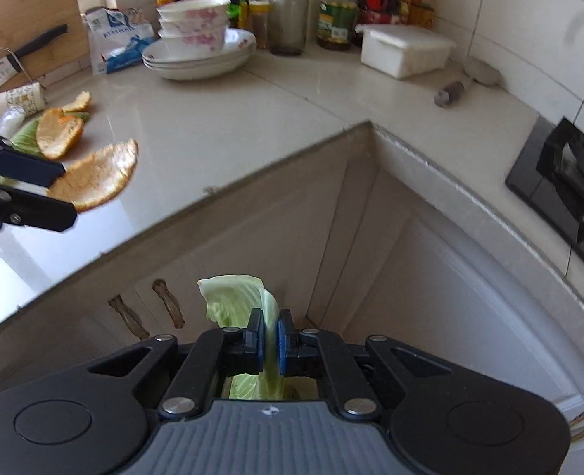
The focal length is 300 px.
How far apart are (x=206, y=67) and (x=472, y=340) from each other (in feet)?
1.922

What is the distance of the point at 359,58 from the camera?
508mm

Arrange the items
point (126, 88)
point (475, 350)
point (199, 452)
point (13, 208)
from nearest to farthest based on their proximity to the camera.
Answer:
point (199, 452), point (13, 208), point (126, 88), point (475, 350)

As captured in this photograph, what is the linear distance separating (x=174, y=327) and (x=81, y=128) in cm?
32.5

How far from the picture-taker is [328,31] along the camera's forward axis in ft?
1.637

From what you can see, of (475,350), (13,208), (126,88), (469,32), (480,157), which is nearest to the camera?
(13,208)

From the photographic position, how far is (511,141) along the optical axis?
0.385 m

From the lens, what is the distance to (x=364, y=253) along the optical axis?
1.916ft

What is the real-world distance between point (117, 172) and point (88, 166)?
26mm

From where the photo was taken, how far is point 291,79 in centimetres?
41.0

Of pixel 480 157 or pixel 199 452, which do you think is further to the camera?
pixel 480 157

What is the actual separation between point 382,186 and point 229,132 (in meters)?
0.257

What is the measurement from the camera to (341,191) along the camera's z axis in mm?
544

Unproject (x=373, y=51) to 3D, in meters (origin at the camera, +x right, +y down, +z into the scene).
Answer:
(0.146, -0.320, 0.449)

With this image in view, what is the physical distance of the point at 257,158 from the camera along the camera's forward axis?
0.285 metres

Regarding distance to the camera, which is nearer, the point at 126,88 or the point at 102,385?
the point at 102,385

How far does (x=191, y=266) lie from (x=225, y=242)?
0.184 ft

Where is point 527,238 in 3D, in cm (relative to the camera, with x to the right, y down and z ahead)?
(25.1, -0.1, 25.7)

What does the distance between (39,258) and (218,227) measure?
0.561ft

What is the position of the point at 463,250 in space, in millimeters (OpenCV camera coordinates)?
(242, 16, 385)

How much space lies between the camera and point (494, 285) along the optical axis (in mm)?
358

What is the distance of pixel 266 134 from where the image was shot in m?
0.312

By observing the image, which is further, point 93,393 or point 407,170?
point 407,170
